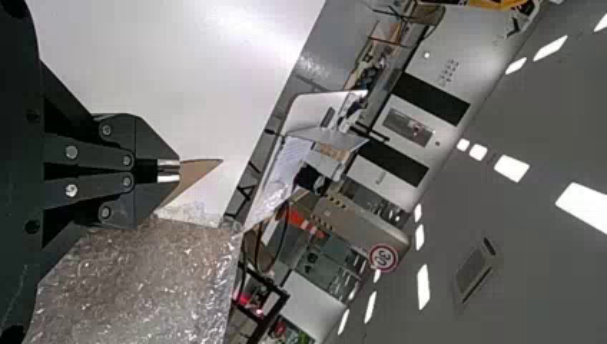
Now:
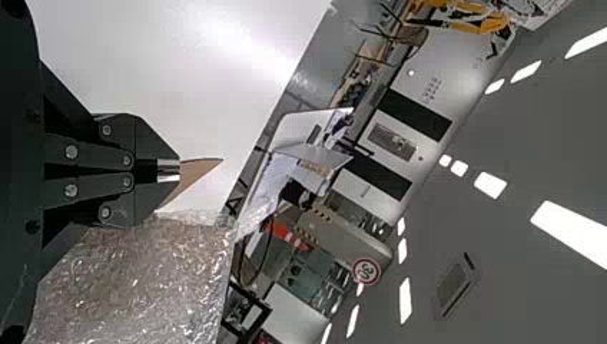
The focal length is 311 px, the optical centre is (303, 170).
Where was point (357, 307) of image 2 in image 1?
[374, 293]
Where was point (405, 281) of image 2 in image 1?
[423, 267]
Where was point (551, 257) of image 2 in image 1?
[579, 241]
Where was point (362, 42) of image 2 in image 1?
[376, 23]
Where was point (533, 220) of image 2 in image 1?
[558, 202]
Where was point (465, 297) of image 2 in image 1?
[486, 283]
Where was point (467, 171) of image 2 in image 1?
[486, 155]
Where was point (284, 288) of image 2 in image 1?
[301, 276]
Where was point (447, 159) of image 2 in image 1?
[465, 143]
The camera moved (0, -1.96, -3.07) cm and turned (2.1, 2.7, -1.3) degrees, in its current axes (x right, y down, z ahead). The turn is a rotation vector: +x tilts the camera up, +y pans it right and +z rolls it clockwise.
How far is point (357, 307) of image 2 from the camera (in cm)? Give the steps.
Match in image 1: (374, 293)
Lens distortion: small
With the camera's turn undone = (374, 293) rotated by (-2.1, -2.7, 1.3) degrees = (357, 307)
Shift in x = 357 - 357 = 0 px, too small to triangulate
Estimated depth ~ 841.3 cm
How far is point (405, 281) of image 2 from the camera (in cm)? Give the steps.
Match in image 1: (423, 267)
Lens distortion: small
With the camera's turn undone = (423, 267) rotated by (-2.1, -2.7, 1.3) degrees = (405, 280)
Shift in y = 280 - 281 = -1 px, too small to triangulate
Estimated depth ~ 600.7 cm
